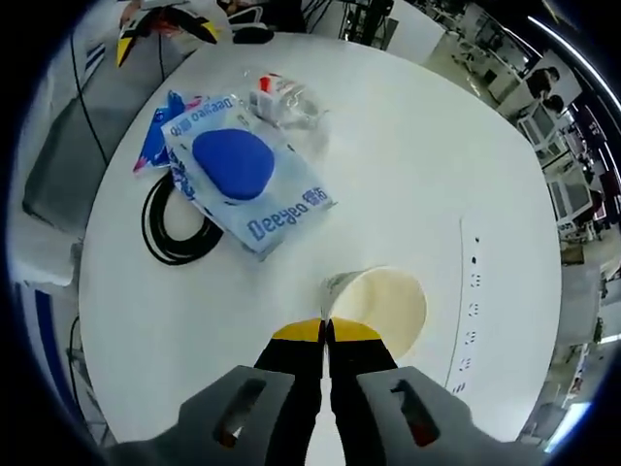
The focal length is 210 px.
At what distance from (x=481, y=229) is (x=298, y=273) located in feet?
0.941

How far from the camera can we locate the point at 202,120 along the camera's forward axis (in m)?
0.197

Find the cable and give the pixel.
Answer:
(167,226)

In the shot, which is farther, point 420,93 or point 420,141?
point 420,93

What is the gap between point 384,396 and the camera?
0.043m

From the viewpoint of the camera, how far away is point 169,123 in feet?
0.580

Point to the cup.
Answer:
[387,303]

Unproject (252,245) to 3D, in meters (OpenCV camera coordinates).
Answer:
(-0.051, 0.014, 0.146)

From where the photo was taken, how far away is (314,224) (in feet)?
0.705

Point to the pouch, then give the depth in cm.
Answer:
(242, 180), 17.5 cm

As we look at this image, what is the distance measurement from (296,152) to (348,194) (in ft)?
0.250

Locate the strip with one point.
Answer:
(470, 296)

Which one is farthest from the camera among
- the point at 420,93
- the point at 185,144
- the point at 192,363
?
the point at 420,93

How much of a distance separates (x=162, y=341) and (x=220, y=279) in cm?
11.3

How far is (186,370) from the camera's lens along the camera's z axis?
14.6 cm

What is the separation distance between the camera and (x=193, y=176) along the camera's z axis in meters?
0.164

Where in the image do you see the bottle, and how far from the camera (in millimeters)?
(285,103), 198 millimeters

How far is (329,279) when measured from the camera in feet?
0.660

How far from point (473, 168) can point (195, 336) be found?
0.486m

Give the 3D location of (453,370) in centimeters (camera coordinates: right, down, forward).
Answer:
(18.3, 20.1, 18.8)

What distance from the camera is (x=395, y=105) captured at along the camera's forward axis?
29.9 cm

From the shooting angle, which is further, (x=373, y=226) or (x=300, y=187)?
(x=373, y=226)
